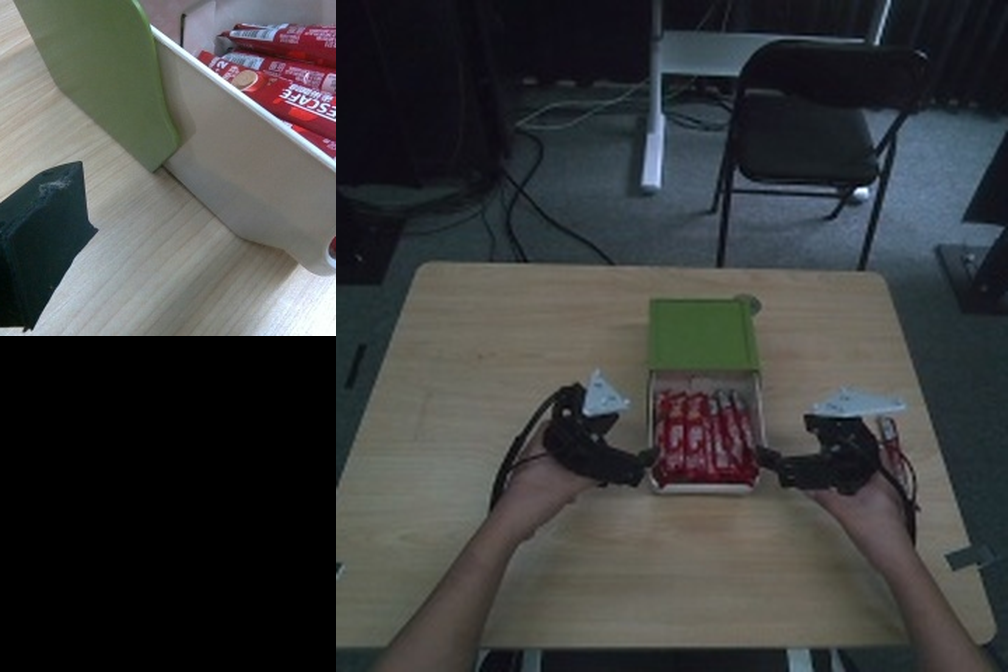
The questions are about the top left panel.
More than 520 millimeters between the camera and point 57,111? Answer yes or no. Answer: no
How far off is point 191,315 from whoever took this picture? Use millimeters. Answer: Point 191,315 sits about 167 millimeters away.
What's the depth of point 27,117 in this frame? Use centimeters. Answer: Depth: 24 centimeters.
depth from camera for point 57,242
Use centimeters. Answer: Roughly 8 centimeters from the viewpoint.
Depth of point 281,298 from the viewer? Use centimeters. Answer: Approximately 17 centimeters.
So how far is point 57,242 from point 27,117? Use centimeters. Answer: Somewhere around 19 centimeters.
